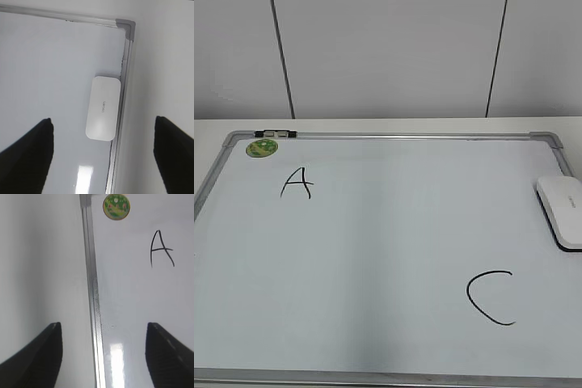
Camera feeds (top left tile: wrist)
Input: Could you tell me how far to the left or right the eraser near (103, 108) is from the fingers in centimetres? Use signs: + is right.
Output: +0.5
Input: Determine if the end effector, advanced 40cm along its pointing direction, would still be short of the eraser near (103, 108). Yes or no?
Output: No
